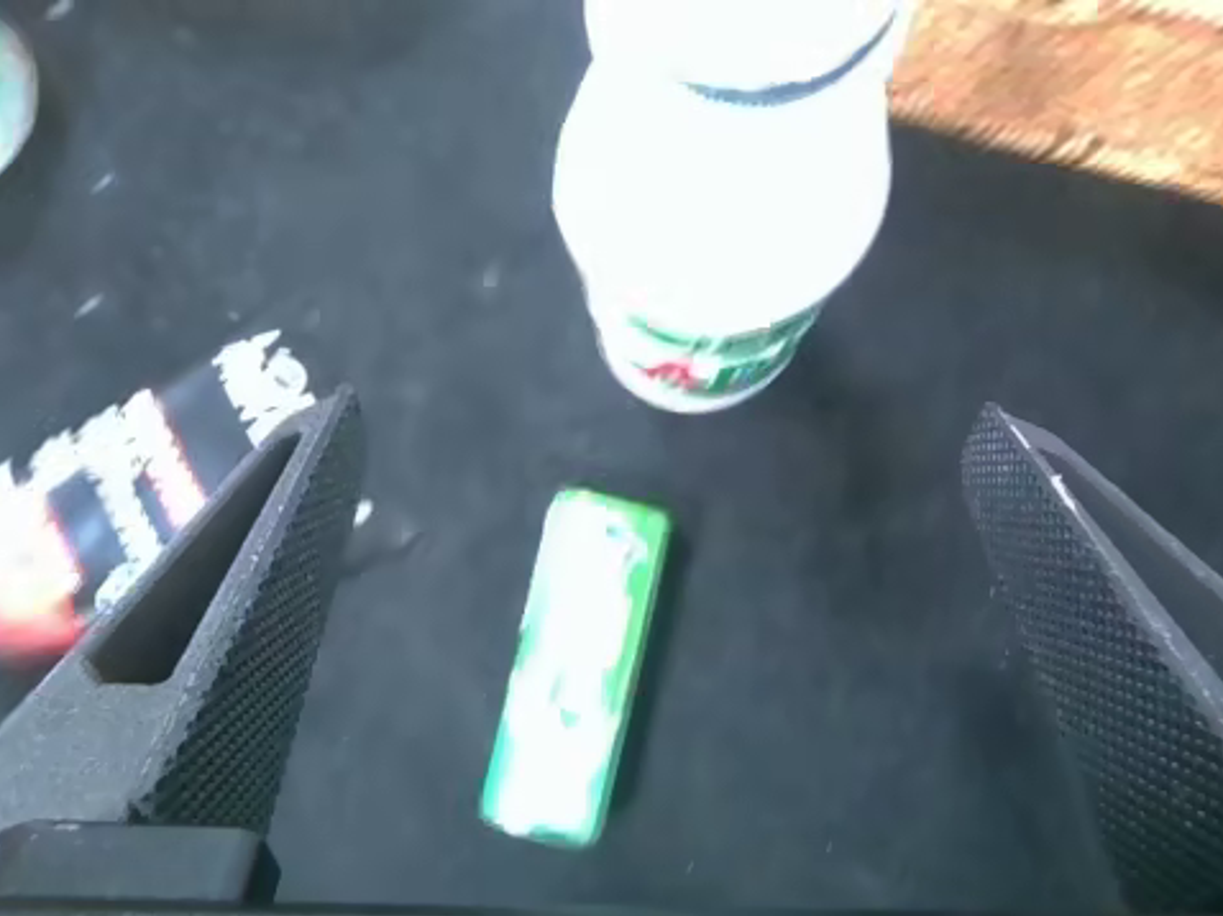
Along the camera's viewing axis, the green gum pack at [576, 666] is 20.4 centimetres out.
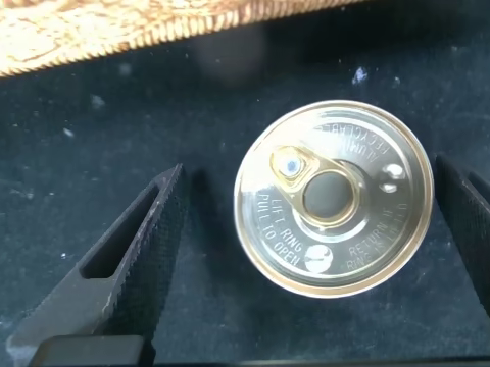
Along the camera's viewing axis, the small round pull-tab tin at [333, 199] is 10.0 centimetres out.
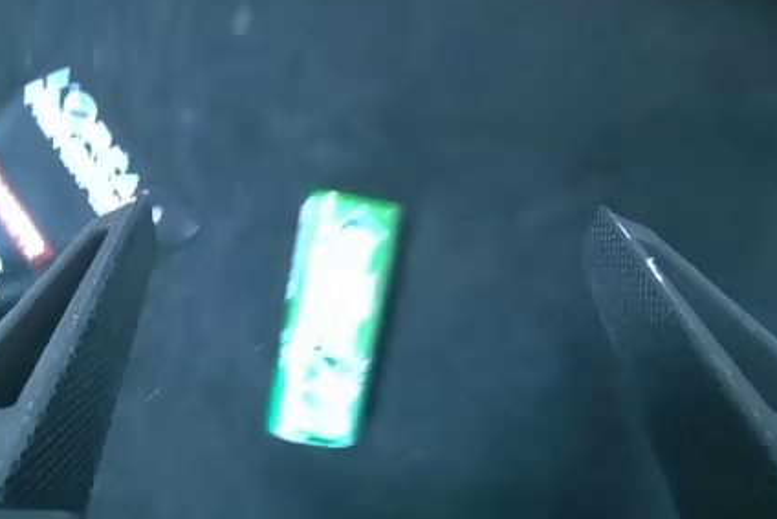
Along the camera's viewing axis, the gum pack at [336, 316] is 19.5 centimetres out.
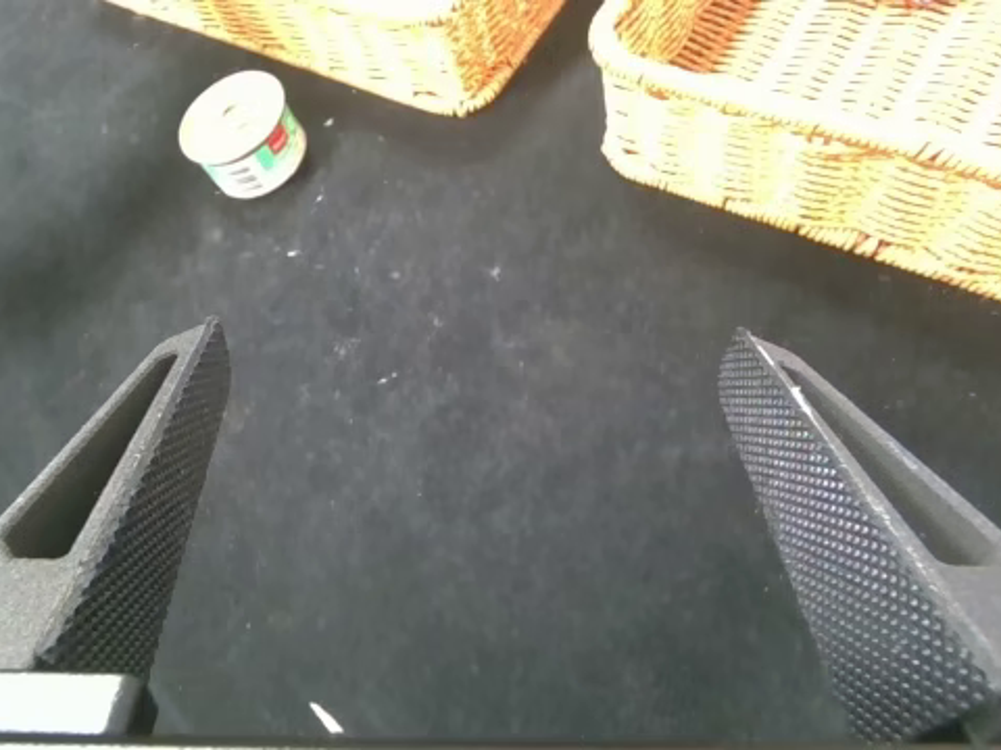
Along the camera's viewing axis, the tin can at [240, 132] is 37.8 centimetres out.
